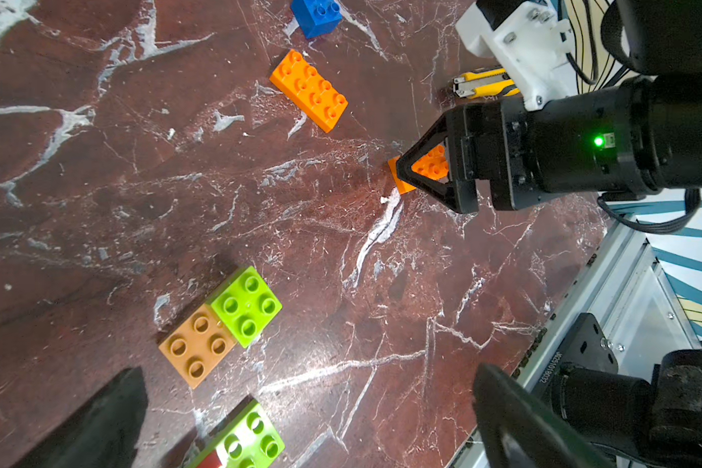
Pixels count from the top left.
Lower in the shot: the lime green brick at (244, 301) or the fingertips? The fingertips.
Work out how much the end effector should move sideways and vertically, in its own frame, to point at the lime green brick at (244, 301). Left by 38 mm, then down by 58 mm.
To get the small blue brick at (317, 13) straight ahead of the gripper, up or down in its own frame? Up.
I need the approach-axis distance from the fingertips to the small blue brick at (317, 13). 253 mm.
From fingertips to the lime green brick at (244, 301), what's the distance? 112 mm.
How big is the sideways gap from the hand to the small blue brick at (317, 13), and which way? Right by 9 mm.
